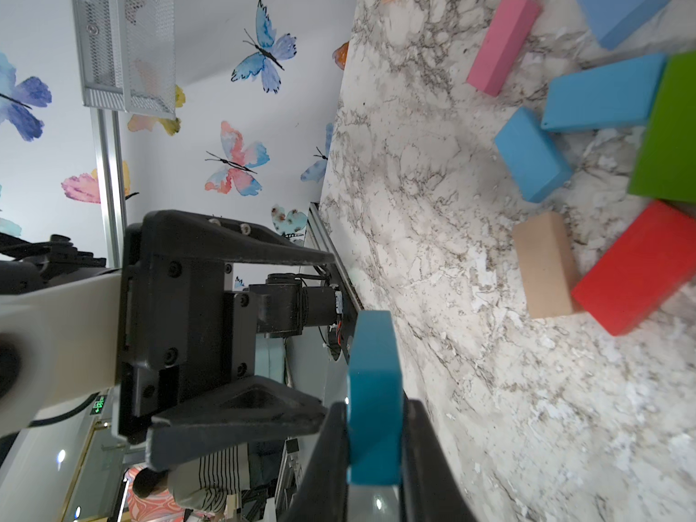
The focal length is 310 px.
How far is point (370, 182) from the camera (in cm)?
46.2
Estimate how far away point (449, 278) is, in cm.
29.3
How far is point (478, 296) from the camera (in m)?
0.26
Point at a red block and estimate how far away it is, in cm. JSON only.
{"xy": [668, 245], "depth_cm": 13.9}
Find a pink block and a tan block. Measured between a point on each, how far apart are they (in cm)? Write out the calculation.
Pink block: at (516, 13), depth ≈ 21.9 cm
Tan block: at (546, 262), depth ≈ 19.1 cm
Offset in the image plane ≈ 16.4 cm
Depth offset = 21.9 - 19.1 = 2.8 cm
Straight-line distance = √(offset in the image plane² + depth offset²) = √(16.4² + 2.8²) = 16.6 cm
